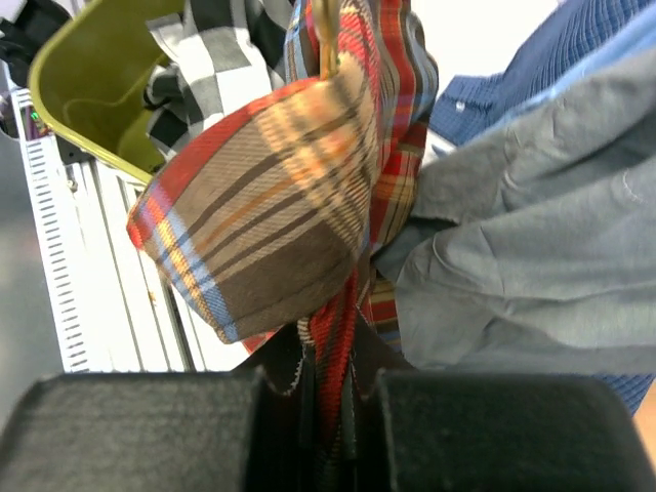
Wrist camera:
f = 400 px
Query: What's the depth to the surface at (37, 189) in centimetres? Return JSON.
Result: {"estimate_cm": 52.1}
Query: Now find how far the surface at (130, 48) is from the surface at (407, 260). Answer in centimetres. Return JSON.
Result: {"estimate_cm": 41.3}
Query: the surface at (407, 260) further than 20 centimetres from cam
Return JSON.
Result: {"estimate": true}
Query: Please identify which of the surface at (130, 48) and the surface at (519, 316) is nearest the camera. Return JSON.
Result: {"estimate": "surface at (519, 316)"}
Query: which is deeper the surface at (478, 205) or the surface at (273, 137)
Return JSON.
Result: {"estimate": "surface at (478, 205)"}
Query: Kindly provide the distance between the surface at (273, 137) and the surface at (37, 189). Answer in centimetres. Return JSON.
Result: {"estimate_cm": 58.3}
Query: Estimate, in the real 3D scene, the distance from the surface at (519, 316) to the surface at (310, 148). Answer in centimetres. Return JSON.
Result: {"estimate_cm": 23.7}
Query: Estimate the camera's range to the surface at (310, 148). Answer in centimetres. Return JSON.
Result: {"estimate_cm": 8.0}
